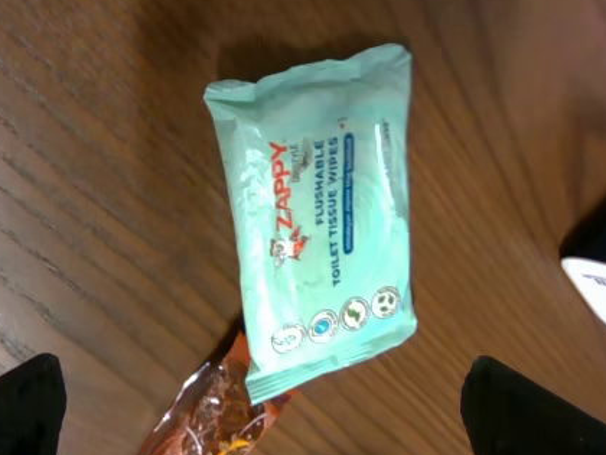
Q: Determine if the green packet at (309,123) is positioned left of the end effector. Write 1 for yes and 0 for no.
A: 0
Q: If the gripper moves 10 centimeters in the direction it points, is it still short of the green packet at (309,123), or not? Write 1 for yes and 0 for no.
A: 0
